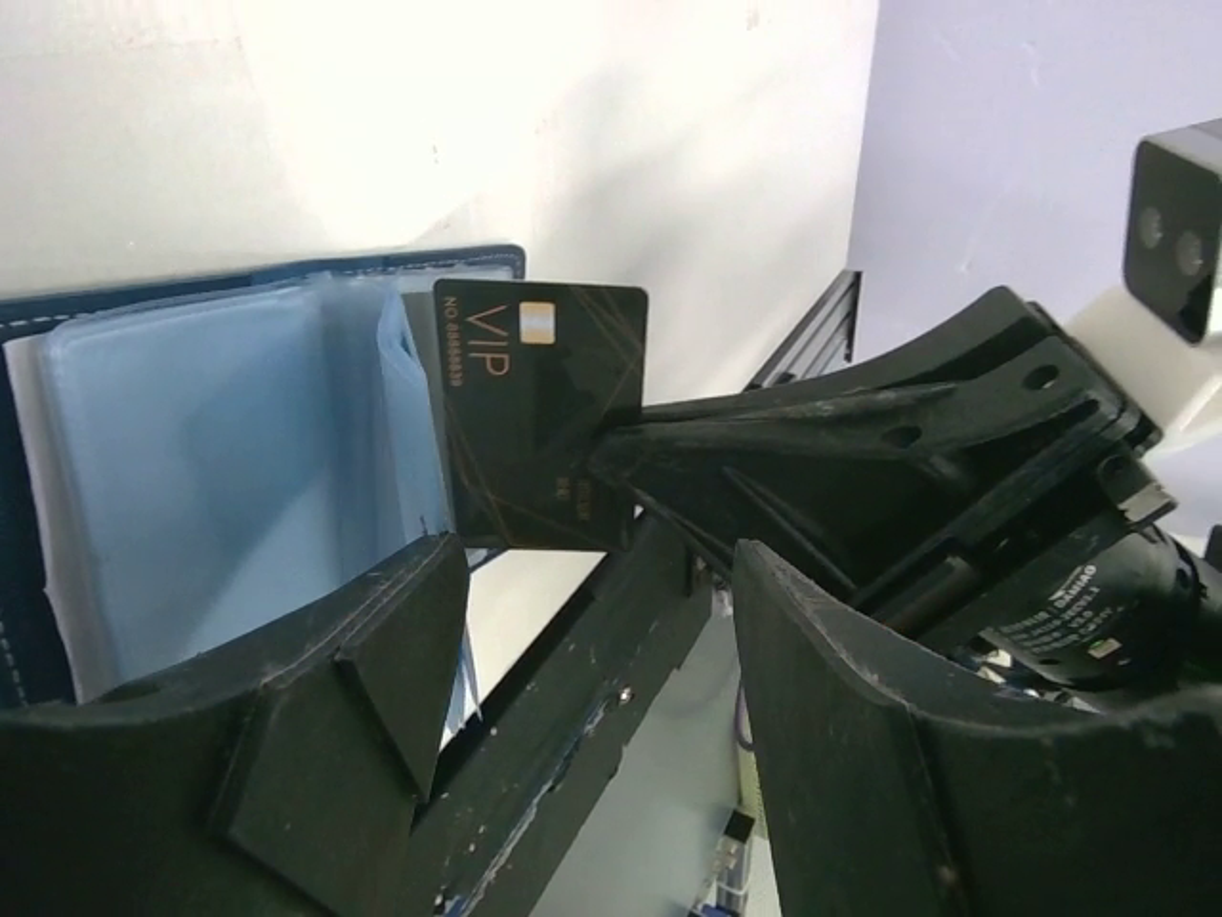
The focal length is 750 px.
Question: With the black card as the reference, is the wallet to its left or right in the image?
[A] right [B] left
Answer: [B]

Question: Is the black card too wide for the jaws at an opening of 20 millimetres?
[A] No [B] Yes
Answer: [B]

